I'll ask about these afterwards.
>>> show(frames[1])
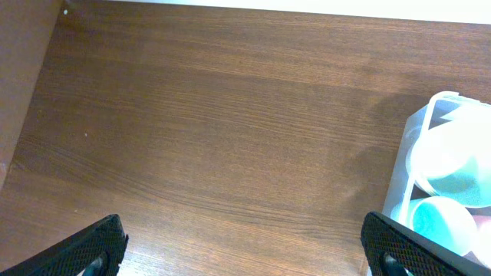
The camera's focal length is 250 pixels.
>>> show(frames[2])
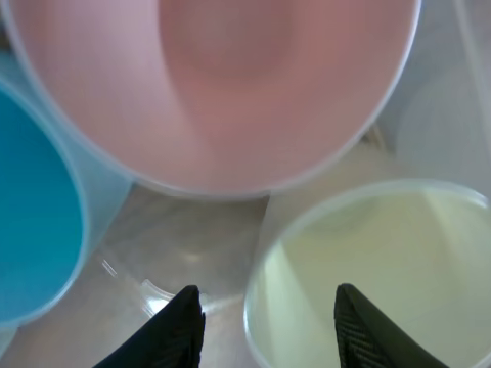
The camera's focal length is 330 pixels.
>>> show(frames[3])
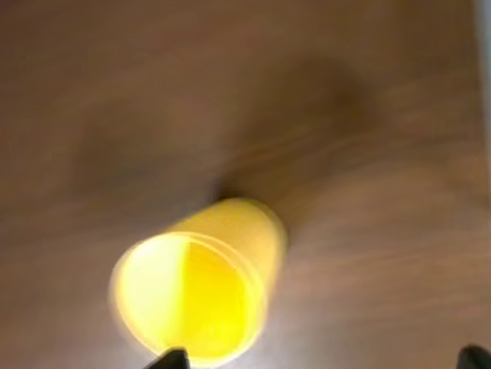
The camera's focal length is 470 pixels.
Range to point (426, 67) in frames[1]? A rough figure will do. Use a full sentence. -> In camera coordinates, point (426, 67) in frames[1] has a depth of 443 mm.
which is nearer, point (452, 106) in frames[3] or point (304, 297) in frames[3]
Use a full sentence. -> Weighing point (452, 106) in frames[3] against point (304, 297) in frames[3] for camera distance, the nearer is point (452, 106) in frames[3].
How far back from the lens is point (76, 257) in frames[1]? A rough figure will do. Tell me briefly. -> The camera depth at point (76, 257) in frames[1] is 69 mm.
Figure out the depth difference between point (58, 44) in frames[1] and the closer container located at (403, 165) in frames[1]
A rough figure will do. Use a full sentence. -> The additional distance from the camera to point (58, 44) in frames[1], beyond the container located at (403, 165) in frames[1], is 213 mm.
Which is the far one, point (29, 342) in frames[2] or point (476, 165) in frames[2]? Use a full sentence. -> Comparing point (29, 342) in frames[2] with point (476, 165) in frames[2], the object at greater depth is point (29, 342) in frames[2].
